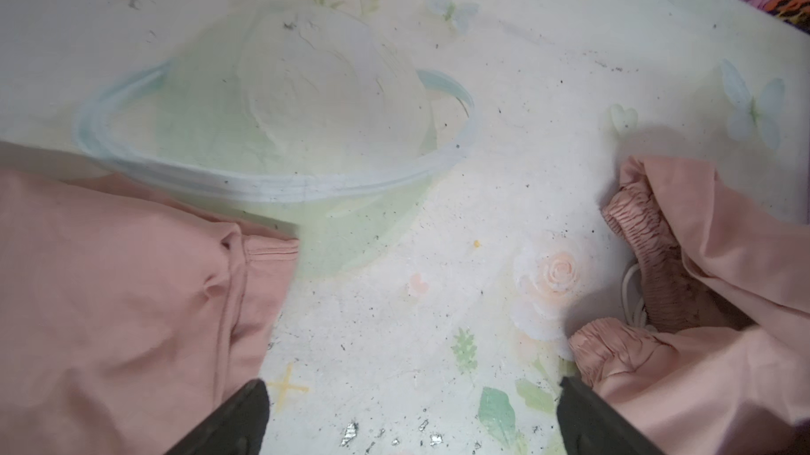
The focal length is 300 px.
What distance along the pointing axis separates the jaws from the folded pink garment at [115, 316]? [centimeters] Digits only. 7.2
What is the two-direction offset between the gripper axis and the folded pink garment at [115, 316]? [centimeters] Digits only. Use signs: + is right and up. -16.9, -3.1
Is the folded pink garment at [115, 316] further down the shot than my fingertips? no
